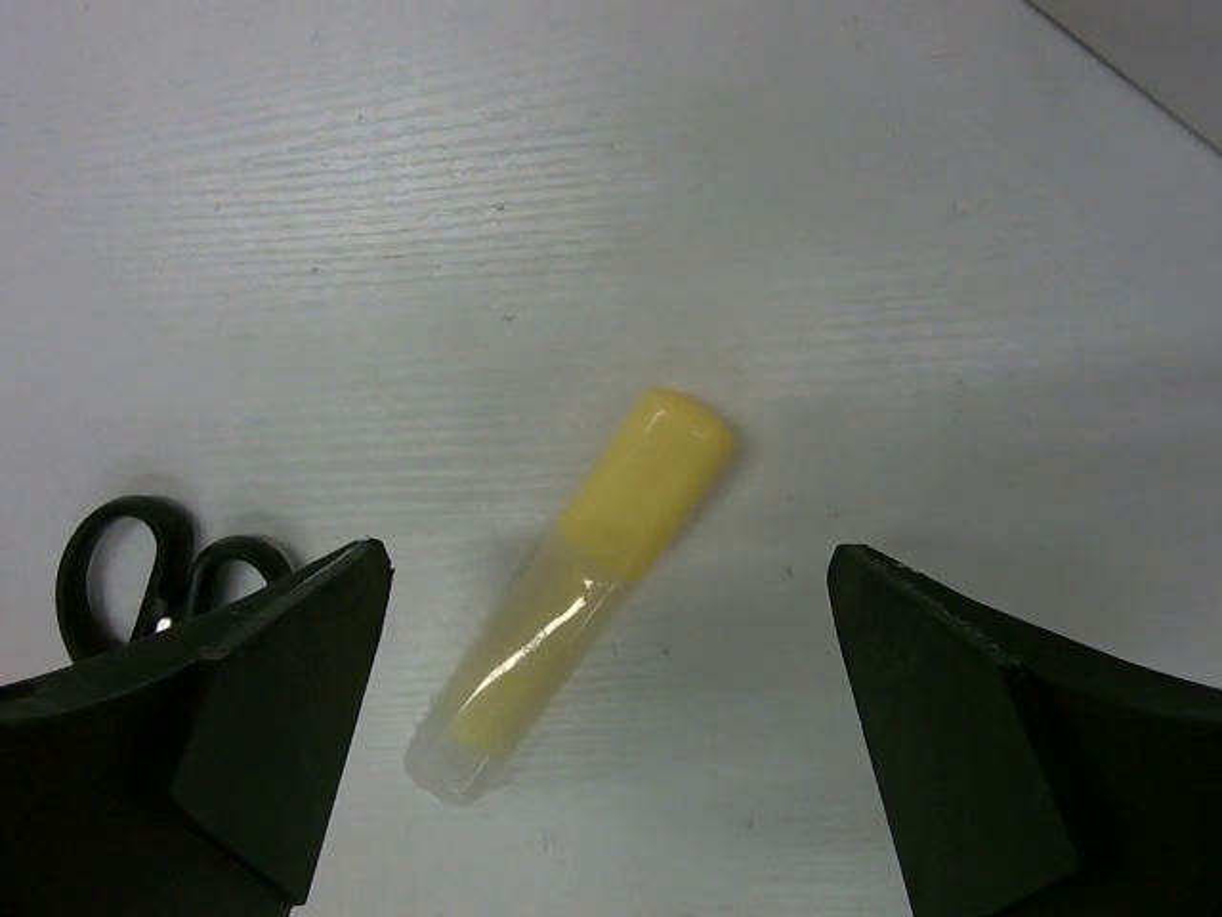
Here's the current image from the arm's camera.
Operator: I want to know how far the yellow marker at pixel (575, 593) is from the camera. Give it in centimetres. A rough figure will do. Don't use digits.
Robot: Seventeen centimetres.
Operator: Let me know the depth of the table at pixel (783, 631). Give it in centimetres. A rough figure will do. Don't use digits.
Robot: Eighteen centimetres.
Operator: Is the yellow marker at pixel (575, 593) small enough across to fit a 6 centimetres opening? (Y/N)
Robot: Y.
